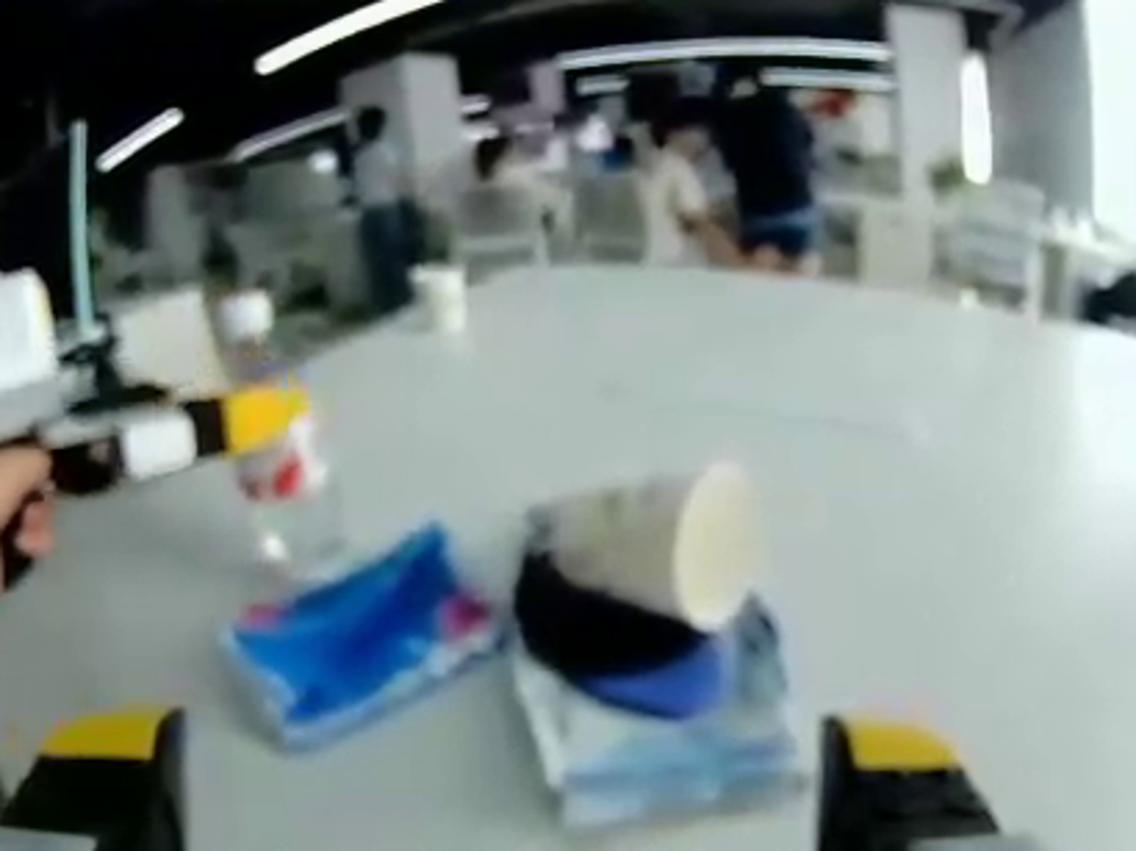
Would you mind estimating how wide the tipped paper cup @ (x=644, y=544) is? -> 5.8cm
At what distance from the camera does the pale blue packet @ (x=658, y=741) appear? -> 21.9cm
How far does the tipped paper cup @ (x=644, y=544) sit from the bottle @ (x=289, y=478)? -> 18.7cm
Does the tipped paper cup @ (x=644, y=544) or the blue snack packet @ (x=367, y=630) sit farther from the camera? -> the blue snack packet
